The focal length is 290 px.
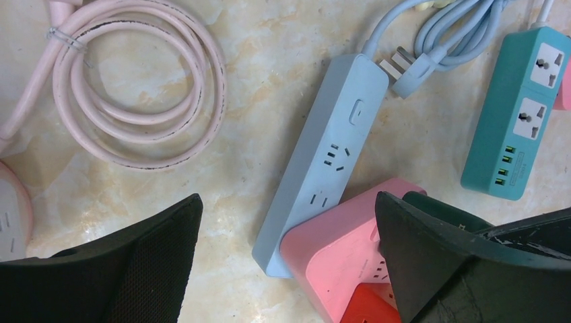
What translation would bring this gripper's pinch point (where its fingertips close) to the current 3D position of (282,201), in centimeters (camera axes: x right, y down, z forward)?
(-0.6, 1.0, 6.8)

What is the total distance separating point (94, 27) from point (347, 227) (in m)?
0.20

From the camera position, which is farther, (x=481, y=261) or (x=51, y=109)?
(x=51, y=109)

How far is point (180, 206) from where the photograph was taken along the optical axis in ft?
0.40

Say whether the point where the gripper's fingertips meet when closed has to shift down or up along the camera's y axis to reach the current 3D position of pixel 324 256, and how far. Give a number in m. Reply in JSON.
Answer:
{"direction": "down", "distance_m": 0.042}

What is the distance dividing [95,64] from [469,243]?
223mm

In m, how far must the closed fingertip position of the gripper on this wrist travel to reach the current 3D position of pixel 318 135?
0.07

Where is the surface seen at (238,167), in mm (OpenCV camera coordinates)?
(-40, 5, 227)

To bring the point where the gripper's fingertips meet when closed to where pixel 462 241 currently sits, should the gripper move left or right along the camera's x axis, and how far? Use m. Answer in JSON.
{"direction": "right", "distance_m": 0.050}

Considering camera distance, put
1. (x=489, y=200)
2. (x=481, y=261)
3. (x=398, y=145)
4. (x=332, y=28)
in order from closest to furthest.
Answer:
(x=481, y=261) < (x=332, y=28) < (x=398, y=145) < (x=489, y=200)

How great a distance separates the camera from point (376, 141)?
259 mm

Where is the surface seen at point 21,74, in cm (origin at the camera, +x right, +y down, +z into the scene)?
(-16.5, -5.3, 17.6)

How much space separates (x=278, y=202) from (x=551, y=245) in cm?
15.9

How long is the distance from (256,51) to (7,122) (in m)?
0.16

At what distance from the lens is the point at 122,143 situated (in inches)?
7.84

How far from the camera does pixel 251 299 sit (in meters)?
0.25

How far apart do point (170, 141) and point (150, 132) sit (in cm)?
1.5

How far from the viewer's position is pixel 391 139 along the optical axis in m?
0.26

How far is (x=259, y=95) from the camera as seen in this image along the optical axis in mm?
222

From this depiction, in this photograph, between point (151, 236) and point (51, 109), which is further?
point (51, 109)

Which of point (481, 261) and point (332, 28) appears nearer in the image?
point (481, 261)

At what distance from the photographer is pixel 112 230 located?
0.680ft

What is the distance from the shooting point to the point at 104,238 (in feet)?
0.29

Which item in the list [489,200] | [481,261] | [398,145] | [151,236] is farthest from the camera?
[489,200]

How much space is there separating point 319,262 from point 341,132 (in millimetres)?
91

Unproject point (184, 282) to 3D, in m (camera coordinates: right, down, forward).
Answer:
(-0.044, 0.050, 0.120)

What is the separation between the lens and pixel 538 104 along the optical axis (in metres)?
0.27
